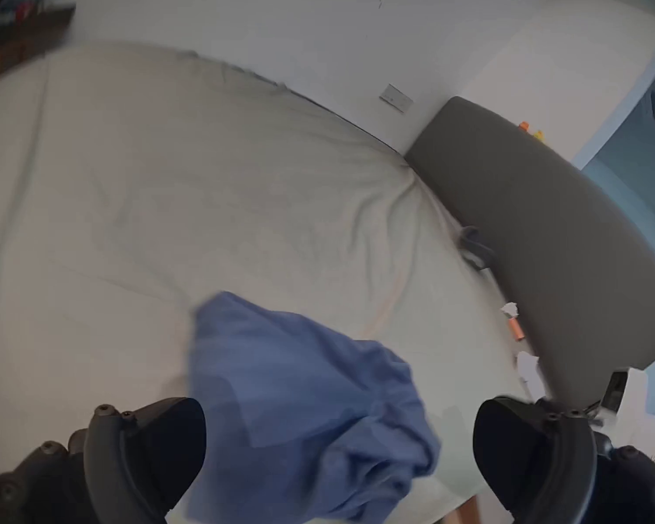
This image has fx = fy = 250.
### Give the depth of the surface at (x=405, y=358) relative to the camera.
29.0 cm

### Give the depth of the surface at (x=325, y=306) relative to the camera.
28.4 cm

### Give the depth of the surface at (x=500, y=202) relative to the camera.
75.6 cm

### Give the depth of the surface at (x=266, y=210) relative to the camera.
34.6 cm

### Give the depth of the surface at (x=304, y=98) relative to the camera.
108.7 cm

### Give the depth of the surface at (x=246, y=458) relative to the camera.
13.4 cm

